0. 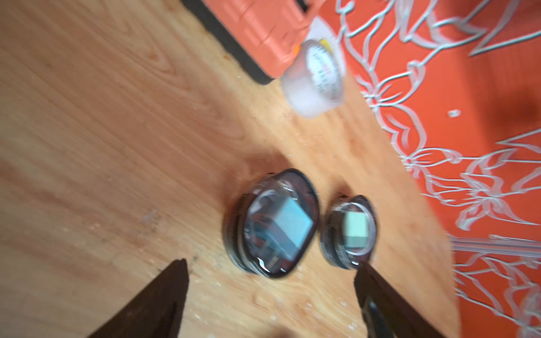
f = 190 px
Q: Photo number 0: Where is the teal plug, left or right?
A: Right.
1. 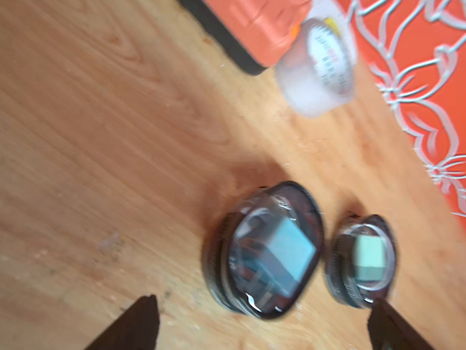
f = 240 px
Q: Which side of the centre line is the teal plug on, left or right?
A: Right.
